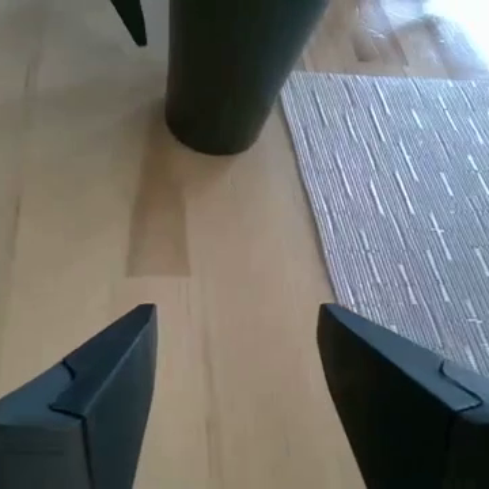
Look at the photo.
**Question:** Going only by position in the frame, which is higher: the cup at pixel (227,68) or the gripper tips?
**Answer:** The cup at pixel (227,68)

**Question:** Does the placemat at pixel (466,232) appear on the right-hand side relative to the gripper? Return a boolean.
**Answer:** True

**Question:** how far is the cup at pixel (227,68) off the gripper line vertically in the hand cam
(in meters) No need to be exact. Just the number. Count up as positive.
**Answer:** +0.06

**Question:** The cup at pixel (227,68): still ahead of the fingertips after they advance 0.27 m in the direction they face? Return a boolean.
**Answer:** False

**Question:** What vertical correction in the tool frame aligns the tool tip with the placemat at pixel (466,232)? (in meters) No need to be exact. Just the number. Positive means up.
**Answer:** -0.03

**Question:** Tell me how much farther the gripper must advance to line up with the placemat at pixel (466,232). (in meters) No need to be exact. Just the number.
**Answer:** 0.15

